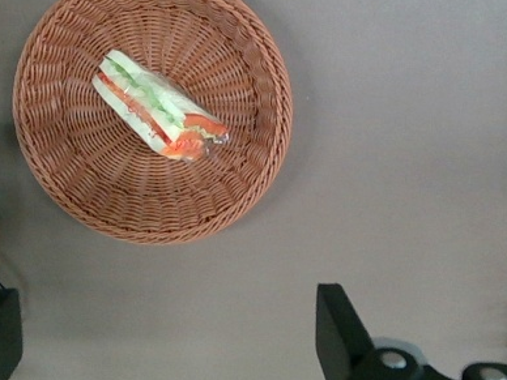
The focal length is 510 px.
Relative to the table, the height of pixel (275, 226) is 0.000 metres.
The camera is 0.575 metres above the table.
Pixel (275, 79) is 0.056 metres above the table.
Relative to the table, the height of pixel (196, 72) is 0.021 metres.
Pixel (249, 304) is 0.000 metres above the table.
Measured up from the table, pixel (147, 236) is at 0.054 metres.
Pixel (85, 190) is 0.033 metres above the table.
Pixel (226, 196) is 0.037 metres above the table.
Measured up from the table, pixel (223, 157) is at 0.016 metres.
